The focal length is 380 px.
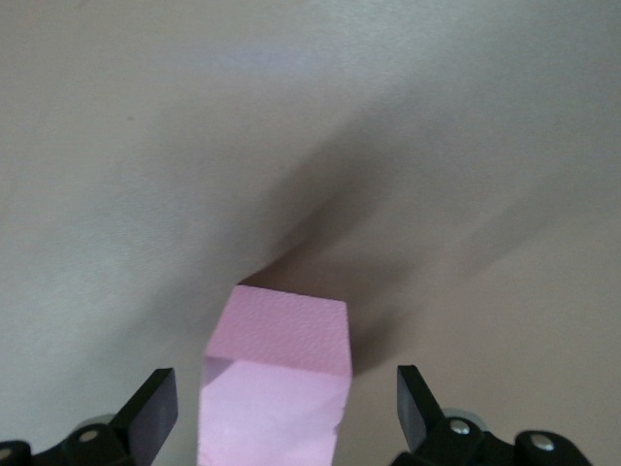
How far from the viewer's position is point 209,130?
173 mm

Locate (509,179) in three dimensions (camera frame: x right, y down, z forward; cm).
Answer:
(9.4, -2.6, 17.7)

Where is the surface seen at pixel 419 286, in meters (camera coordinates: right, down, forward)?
(0.057, 0.028, 0.200)

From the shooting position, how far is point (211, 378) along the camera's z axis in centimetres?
15.1

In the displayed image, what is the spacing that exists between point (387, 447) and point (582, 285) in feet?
0.505

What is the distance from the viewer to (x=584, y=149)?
172 millimetres

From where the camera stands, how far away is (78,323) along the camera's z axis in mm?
215

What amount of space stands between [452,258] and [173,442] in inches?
8.42

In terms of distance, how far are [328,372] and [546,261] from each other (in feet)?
0.424

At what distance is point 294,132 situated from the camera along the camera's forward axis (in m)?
0.173

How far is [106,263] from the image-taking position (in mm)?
201

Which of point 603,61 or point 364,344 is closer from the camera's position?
point 603,61

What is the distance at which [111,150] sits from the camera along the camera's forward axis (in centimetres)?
17.8

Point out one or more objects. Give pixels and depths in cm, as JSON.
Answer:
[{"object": "pink cube", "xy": [281, 359], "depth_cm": 15.2}]

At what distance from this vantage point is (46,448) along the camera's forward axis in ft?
0.822

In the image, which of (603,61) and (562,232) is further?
(562,232)

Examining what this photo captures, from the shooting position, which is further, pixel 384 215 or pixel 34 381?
pixel 34 381

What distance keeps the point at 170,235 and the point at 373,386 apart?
147 millimetres
